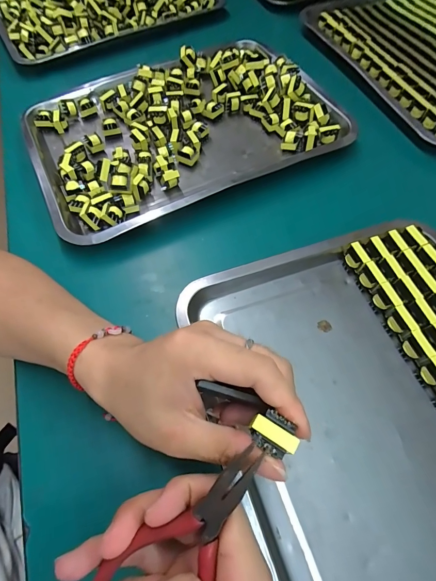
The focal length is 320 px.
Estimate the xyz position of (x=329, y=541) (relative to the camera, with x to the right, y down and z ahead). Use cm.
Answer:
(7.8, 17.7, 22.5)

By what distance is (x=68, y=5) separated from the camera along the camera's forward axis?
1.677 ft

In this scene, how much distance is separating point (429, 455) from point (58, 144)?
1.749ft

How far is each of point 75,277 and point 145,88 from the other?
0.950 ft

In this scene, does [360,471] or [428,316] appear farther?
[428,316]

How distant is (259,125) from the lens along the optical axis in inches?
17.76

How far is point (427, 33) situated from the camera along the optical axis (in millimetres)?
513

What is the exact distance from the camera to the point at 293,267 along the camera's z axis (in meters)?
0.33

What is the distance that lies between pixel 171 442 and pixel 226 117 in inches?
17.15

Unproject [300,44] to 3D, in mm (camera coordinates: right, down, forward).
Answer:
(142, -430, 572)

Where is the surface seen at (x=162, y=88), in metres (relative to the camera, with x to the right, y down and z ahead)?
(-0.079, -0.284, 0.451)

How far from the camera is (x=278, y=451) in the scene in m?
0.16

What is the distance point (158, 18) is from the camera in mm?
562

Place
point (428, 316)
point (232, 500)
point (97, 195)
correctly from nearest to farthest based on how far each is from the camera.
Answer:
point (232, 500)
point (428, 316)
point (97, 195)

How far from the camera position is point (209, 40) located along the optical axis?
0.61m

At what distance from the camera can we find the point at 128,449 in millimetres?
252

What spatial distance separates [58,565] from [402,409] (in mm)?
264

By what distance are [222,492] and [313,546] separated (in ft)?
0.40

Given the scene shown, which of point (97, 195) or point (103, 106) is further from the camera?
point (103, 106)

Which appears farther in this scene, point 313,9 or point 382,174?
point 313,9

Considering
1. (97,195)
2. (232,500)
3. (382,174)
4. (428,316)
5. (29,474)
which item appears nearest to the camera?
(232,500)

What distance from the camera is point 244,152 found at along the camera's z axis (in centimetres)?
42.2

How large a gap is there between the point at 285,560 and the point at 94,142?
0.47 m
